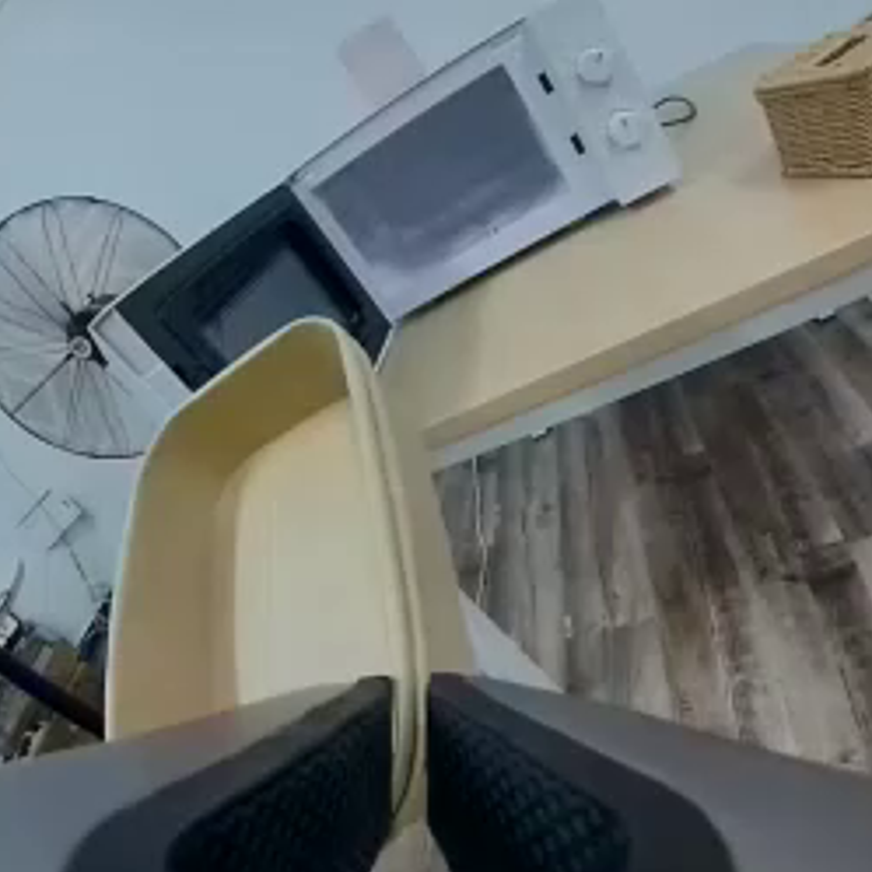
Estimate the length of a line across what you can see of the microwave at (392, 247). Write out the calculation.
Real span: about 25.2 cm
Edge pixels: (333, 147), (426, 303)
Span in the image = sqrt((426 - 333)^2 + (303 - 147)^2) = 182 px
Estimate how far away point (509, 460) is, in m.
1.777
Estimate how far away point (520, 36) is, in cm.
53.6
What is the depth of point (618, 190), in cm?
60.6
